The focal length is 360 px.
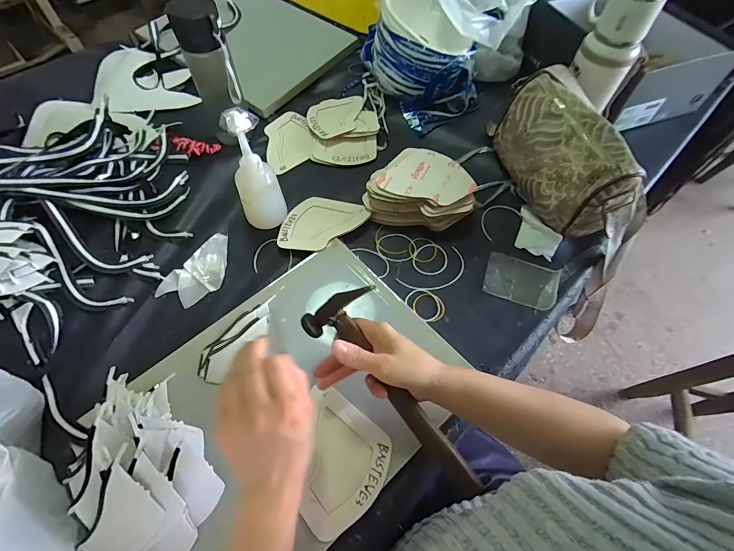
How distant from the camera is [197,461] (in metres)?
0.362

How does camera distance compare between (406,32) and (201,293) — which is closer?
(201,293)

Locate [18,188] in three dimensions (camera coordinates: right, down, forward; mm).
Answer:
(-526, -132, 539)

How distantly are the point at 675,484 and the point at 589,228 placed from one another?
379mm

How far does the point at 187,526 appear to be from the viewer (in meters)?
0.353

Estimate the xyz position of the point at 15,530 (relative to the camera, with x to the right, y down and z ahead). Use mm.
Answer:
(-287, 208, 291)

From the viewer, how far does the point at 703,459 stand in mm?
275

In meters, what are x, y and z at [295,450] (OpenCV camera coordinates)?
(-0.058, 0.144, 0.293)

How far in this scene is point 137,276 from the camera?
514 mm

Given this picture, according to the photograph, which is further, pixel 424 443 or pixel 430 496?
pixel 430 496

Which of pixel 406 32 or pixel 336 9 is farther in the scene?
pixel 336 9

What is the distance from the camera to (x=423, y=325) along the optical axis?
1.578 ft

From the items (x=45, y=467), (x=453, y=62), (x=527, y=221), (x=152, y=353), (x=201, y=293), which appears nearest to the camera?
(x=45, y=467)

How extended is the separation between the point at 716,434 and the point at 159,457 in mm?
1569

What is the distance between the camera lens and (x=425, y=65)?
630mm

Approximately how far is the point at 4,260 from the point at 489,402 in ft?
2.122

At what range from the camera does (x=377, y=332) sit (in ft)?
1.214

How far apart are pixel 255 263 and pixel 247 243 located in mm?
39

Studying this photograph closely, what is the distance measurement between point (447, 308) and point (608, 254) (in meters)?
0.278

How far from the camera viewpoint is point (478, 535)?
0.258 m

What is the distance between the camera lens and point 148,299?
0.502m

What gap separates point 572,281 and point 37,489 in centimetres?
68.3

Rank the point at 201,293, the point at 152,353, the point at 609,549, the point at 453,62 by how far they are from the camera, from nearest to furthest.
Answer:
the point at 609,549 → the point at 152,353 → the point at 201,293 → the point at 453,62
